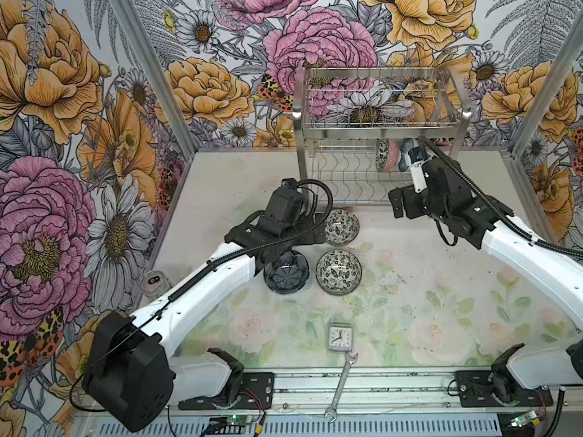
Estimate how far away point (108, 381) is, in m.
0.420
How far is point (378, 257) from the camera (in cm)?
96.9
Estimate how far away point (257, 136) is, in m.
1.231
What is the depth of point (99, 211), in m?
0.792
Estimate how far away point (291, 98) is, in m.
1.099
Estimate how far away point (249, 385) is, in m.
0.750
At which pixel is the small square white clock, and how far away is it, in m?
(341, 333), 0.814 m
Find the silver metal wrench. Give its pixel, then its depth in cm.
(349, 361), 79.0 cm
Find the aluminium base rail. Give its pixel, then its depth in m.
(292, 406), 0.743 m
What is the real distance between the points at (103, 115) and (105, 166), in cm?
12.1
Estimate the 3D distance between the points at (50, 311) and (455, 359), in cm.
86.0
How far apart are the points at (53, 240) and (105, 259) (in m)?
0.164
